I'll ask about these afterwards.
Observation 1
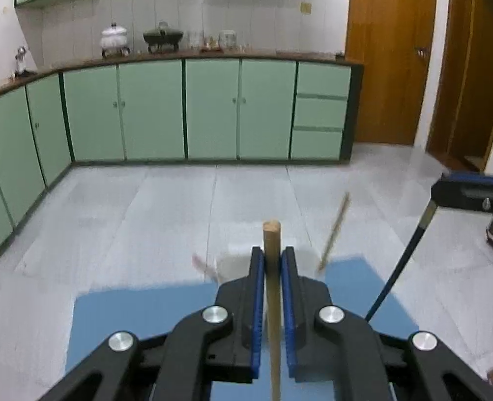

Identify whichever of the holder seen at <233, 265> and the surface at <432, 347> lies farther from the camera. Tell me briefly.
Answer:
The holder seen at <233, 265>, I'd say.
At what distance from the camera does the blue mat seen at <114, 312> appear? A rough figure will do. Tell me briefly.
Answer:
Close to 0.5 m.
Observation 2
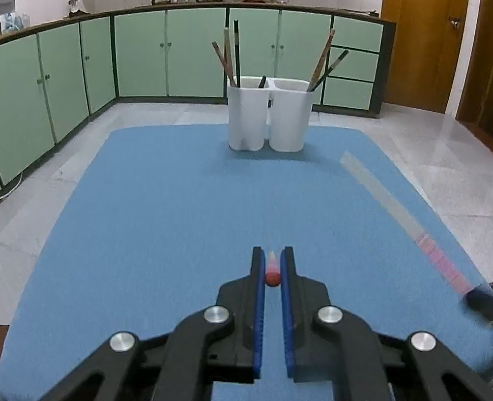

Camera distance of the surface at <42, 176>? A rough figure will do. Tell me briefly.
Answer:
Roughly 1.4 m from the viewpoint.
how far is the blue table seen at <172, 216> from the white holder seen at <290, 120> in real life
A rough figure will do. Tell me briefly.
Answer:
Looks like 0.3 m.
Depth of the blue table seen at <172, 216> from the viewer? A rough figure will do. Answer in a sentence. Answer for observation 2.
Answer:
The blue table seen at <172, 216> sits about 0.4 m away.
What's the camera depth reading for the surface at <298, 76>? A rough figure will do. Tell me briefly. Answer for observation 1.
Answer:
Estimated at 1.8 m.
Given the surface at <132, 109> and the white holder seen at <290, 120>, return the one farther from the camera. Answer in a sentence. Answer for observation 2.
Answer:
It would be the surface at <132, 109>.
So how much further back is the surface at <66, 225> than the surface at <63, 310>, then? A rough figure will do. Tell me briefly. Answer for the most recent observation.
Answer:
Something like 0.1 m.
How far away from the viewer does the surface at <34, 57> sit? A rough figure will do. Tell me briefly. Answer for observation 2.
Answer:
Roughly 1.2 m from the viewpoint.
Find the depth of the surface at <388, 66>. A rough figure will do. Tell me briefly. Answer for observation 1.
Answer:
Around 2.3 m.
